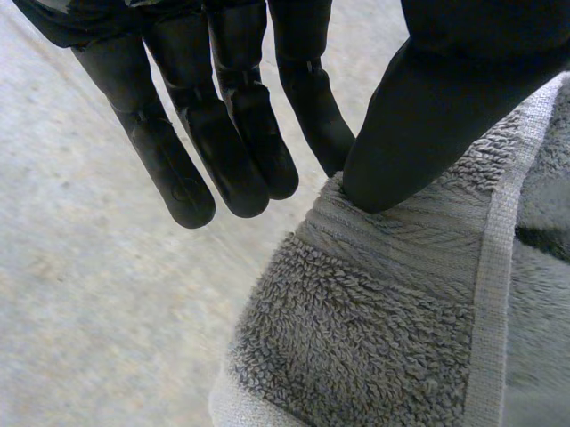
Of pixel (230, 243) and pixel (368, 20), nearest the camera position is pixel (230, 243).
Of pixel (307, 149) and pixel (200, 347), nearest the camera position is pixel (200, 347).
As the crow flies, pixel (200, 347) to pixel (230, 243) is 199 millimeters.
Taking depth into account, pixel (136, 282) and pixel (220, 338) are 184 millimeters apart.
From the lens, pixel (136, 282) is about 611 millimeters away.
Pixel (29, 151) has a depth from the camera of 576 millimeters.
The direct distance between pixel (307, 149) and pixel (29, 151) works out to 517 millimeters.
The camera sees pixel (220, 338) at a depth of 654 millimeters.
